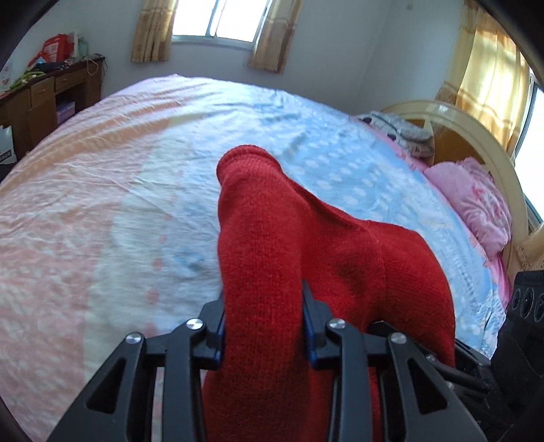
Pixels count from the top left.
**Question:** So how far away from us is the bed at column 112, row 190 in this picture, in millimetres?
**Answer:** 210 mm

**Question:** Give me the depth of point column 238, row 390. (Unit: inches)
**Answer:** 2.6 in

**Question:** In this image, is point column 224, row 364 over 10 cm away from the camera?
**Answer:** no

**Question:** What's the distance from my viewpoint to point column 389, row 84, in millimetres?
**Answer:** 1339 mm

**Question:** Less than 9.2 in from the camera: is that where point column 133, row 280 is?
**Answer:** yes

